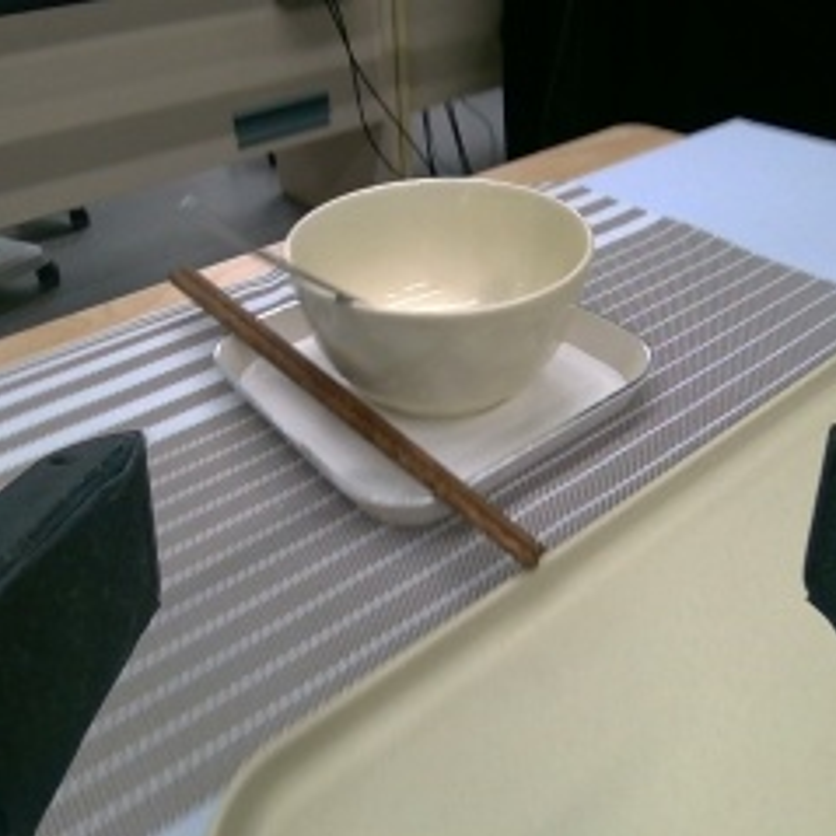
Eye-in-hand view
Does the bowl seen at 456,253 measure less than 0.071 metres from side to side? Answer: no
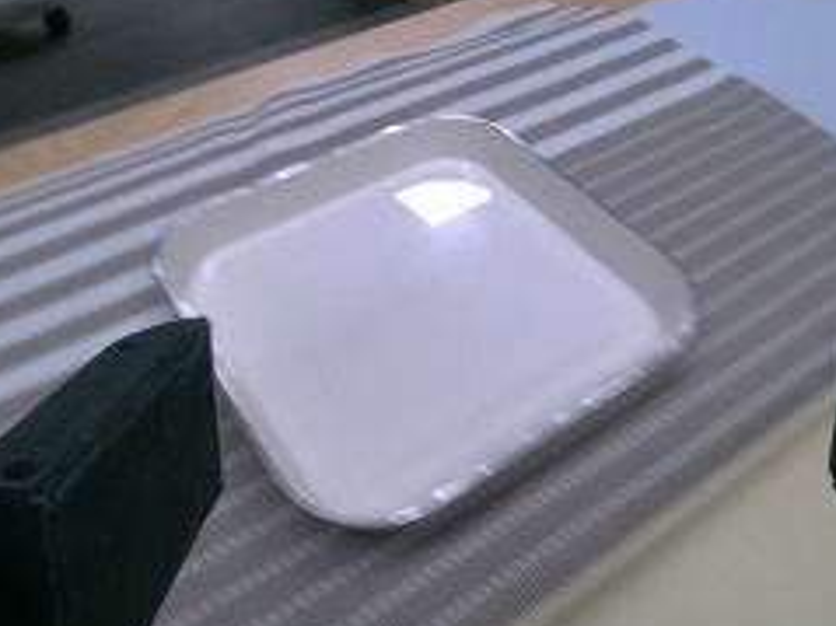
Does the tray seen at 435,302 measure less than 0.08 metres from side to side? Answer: no
